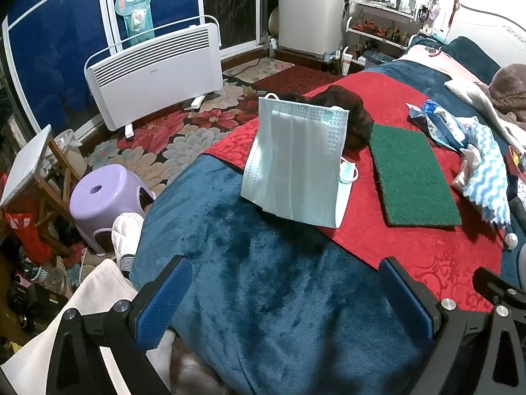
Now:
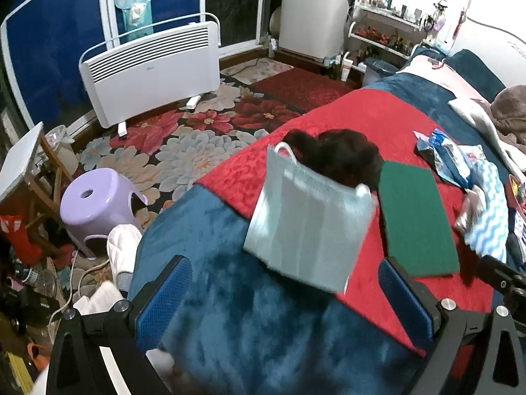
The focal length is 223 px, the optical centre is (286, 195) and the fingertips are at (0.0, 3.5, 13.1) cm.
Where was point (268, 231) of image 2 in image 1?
[262, 175]
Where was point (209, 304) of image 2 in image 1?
[206, 255]
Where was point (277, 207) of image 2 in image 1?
[269, 150]
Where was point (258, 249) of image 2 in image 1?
[254, 195]
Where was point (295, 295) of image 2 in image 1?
[291, 239]
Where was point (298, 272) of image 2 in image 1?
[292, 210]
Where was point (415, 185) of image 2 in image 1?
[409, 144]
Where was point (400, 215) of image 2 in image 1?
[395, 170]
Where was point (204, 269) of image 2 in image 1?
[203, 220]
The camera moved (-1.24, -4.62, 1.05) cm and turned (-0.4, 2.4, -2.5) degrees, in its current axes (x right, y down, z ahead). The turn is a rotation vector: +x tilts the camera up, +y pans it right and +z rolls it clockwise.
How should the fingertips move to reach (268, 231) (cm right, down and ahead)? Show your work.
Match in image 1: (262, 175)
Lens distortion: small
Corrected for the turn = (262, 175) rotated by (0.4, -2.4, 2.5) degrees = (253, 172)
Shift in y = 172 − 231 = -59 px
Pixels from centre = 172 − 195 = -23 px
Depth = (focal length × move down − pixels from centre × move ahead) ÷ shift = (223 × (-4.62) − (-23) × 1.05) ÷ (-59) = (-1030.26 − (-24.15)) ÷ (-59) = -1006.11 ÷ (-59) = 17.1 cm
Right of the camera = (x − centre x) × depth ÷ focal length = (268 − 286) × 17.1 ÷ 223 = -1.4 cm
Down from the camera = (y − centre y) × depth ÷ focal length = (231 − 195) × 17.1 ÷ 223 = 2.8 cm
From the fingertips = (right, down, depth) − fingertips = (-1.4, 2.8, 17.1) − (0.0, 3.5, 13.1) = (-1.4, -0.7, 4.0) cm
Would closing now pinch that exact spot? no
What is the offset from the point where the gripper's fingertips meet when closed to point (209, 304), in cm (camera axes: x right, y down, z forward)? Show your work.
Match in image 1: (206, 255)
Lens distortion: too large to triangulate
Estimated depth ≈ 16.7 cm
Right of the camera ≈ -6.7 cm
Down from the camera ≈ 9.4 cm
From the fingertips = (right, down, depth) − fingertips = (-6.7, 9.4, 16.7) − (0.0, 3.5, 13.1) = (-6.7, 5.9, 3.6) cm
Would closing now pinch that exact spot? no
